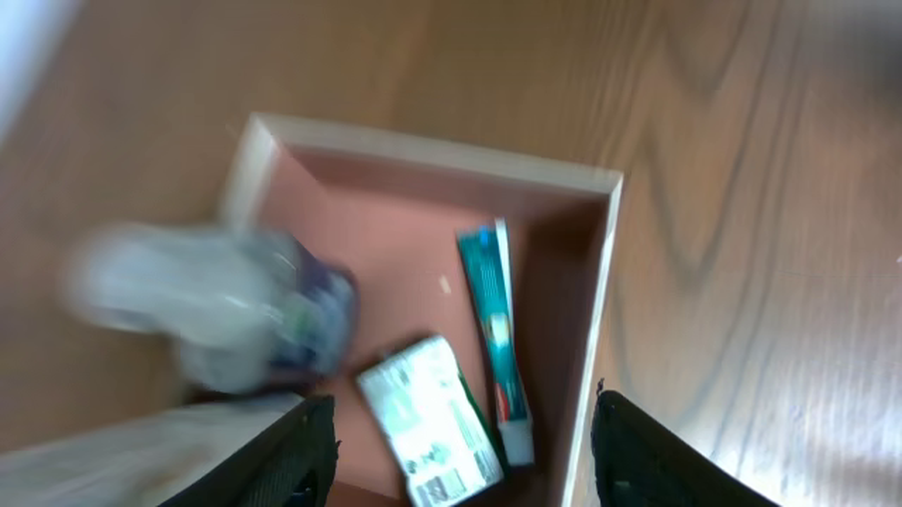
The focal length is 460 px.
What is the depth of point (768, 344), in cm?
27.4
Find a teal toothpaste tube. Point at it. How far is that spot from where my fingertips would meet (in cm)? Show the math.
Where the fingertips would meet: at (448, 416), depth ≈ 9.5 cm
Teal toothpaste tube: at (484, 247), depth ≈ 29.8 cm
Forward = object depth − fingertip depth = 29.8 − 9.5 = 20.3 cm
Right of the fingertips ≈ 2.1 cm
Down from the fingertips ≈ -3.9 cm
Straight-line distance = √(forward² + right² + down²) = √(20.3² + 2.1² + (-3.9)²) = 20.8 cm
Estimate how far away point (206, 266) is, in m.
0.184
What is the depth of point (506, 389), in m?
0.267
